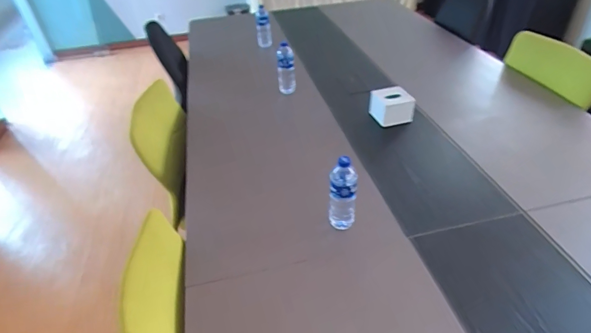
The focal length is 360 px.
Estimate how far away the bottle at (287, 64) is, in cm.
155.0
